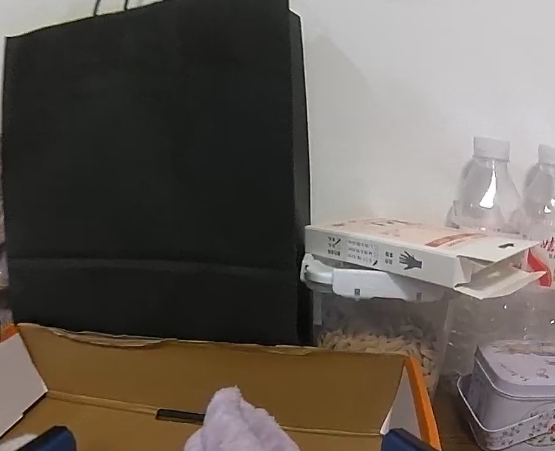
The camera's distance to the spot at pixel column 173, row 89 comes out to 31.3 cm.
Relative to the camera, the spot at pixel column 96, row 39 sits at a depth of 32.2 cm.
The segment joining the spot at pixel column 39, row 398 and the spot at pixel column 135, row 342 has a length of 11.3 cm.
